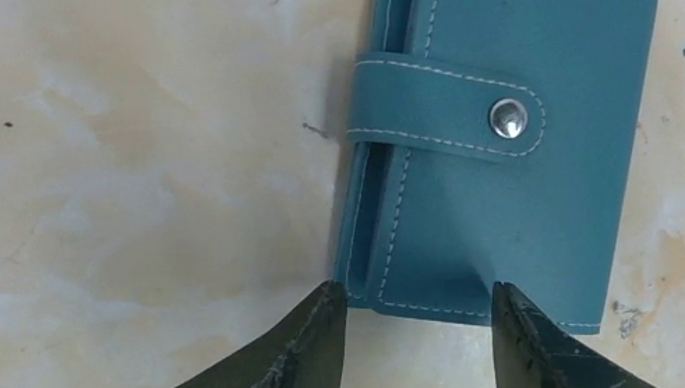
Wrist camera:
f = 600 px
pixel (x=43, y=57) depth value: 14.1 centimeters.
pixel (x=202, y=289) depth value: 15.2 centimeters.
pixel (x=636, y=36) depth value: 15.1 centimeters.
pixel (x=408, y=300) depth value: 14.6 centimeters.
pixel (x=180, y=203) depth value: 14.9 centimeters.
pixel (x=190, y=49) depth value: 14.7 centimeters.
